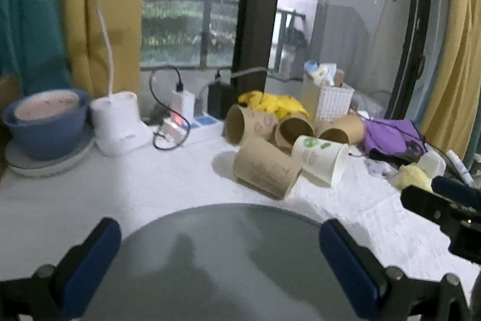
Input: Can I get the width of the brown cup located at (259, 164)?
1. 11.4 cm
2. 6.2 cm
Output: 2
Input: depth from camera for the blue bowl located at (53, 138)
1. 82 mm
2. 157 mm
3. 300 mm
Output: 3
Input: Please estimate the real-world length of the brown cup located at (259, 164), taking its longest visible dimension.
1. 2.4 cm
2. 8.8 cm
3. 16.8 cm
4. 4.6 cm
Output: 2
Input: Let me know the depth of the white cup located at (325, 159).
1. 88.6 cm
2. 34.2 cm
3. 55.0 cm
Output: 2
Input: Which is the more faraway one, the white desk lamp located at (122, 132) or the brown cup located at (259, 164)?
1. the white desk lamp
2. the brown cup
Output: 1
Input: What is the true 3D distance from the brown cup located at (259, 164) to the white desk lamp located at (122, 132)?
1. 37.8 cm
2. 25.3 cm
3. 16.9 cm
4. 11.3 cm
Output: 2
